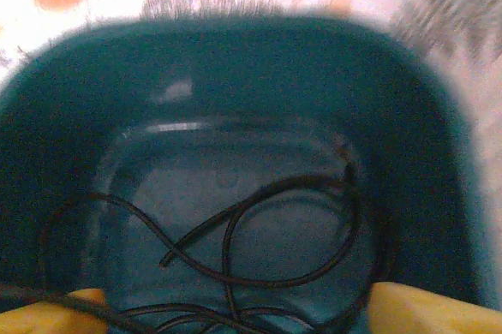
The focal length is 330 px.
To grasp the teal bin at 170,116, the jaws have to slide left.
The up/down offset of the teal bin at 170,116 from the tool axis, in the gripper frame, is 1.1 inches up.
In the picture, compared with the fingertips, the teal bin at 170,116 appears higher.
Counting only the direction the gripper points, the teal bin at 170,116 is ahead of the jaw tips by 3.8 inches.
